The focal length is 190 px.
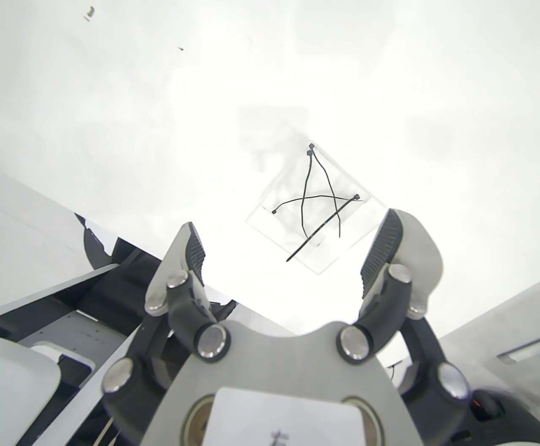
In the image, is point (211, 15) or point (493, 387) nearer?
point (211, 15)

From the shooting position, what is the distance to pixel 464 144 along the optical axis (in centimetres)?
16.8

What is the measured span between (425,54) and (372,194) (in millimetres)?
116

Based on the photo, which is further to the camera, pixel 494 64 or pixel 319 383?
pixel 494 64

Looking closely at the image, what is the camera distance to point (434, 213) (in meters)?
0.196

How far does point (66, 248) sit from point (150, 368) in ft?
5.601

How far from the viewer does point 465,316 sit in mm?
246

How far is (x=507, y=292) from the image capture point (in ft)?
0.742

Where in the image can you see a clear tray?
(353, 224)

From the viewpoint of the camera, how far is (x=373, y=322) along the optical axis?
0.063m

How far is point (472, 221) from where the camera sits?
0.641 ft

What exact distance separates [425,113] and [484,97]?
0.043 meters

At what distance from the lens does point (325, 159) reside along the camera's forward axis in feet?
0.606

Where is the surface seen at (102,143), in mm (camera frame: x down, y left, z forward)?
(-69, 196, 200)

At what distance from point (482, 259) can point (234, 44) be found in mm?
331

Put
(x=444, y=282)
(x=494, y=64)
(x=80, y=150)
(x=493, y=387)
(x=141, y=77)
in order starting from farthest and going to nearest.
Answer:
(x=493, y=387) → (x=444, y=282) → (x=80, y=150) → (x=141, y=77) → (x=494, y=64)

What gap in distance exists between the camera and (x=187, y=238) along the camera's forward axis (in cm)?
10.5

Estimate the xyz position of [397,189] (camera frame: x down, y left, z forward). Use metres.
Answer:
(-0.019, -0.113, 0.190)
